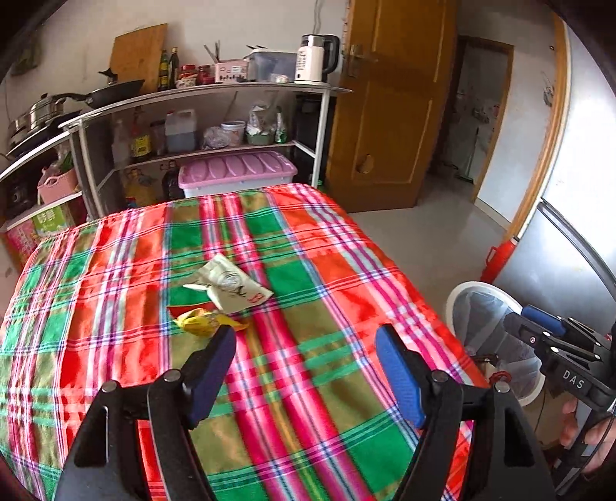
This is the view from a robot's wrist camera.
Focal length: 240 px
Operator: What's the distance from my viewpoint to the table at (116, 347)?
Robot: 15.7 cm
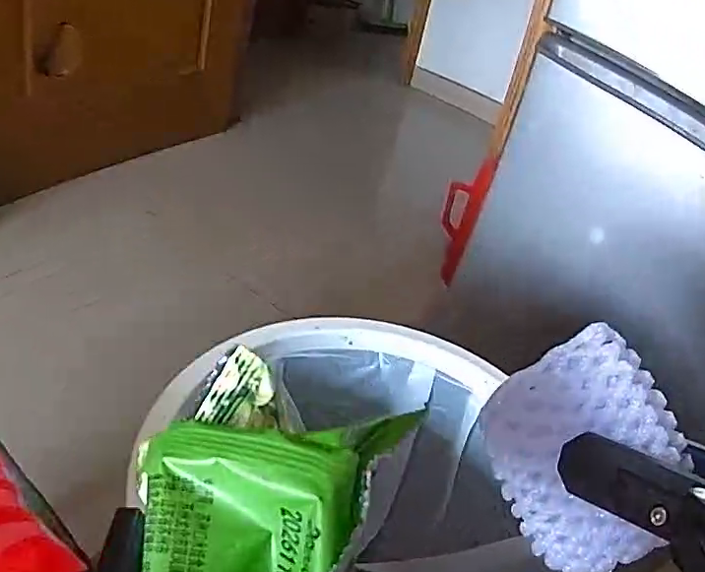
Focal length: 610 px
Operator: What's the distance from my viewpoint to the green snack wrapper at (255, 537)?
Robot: 8.9 cm
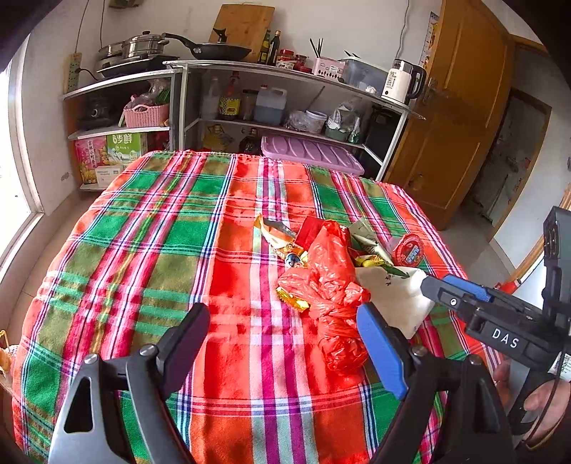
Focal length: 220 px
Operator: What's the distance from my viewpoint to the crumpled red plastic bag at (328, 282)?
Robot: 15.0 cm
